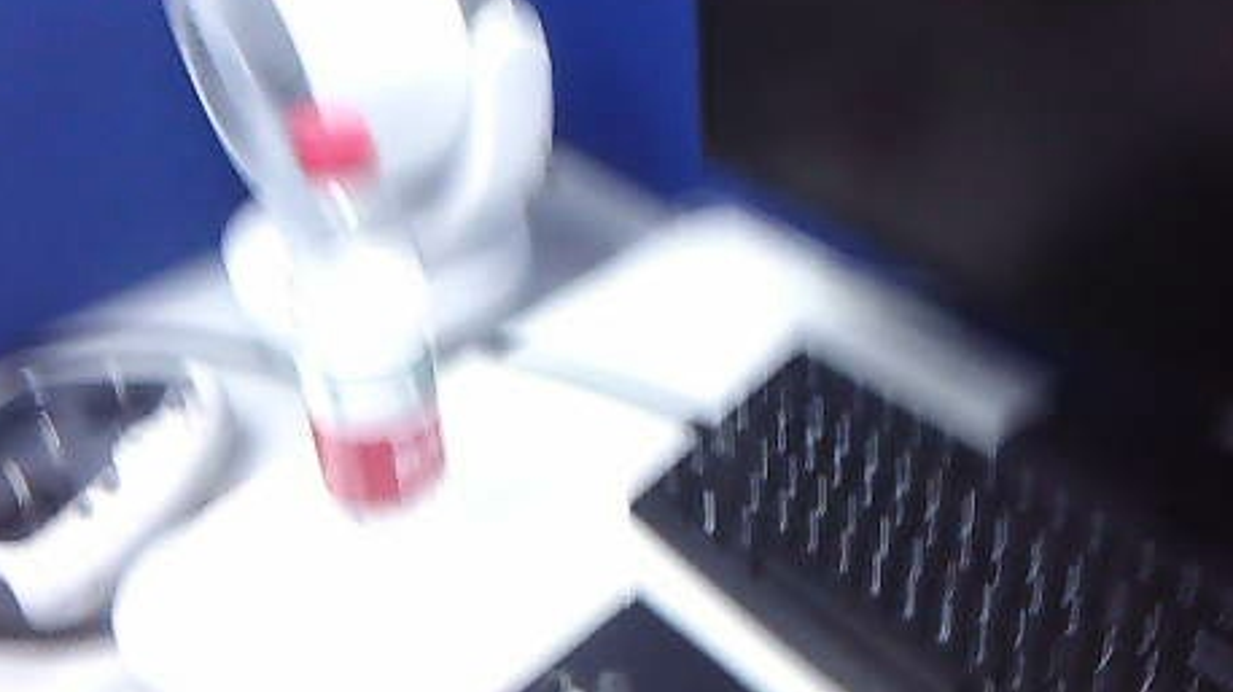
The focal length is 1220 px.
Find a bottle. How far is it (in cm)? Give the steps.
Location: (362, 294)
Endpoints: (295, 312), (426, 299)
Apparent size = sqrt((426 - 295)**2 + (312 - 299)**2) = 132 px
Physical size ~ 5.7 cm
Depth = focal length * physical size / apparent size = 1220 * 5.7 / 132 = 52.7 cm
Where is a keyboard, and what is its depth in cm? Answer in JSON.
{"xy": [1067, 652], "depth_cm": 53.9}
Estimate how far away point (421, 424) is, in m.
0.579
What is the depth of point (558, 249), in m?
0.886
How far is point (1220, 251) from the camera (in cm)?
46.3
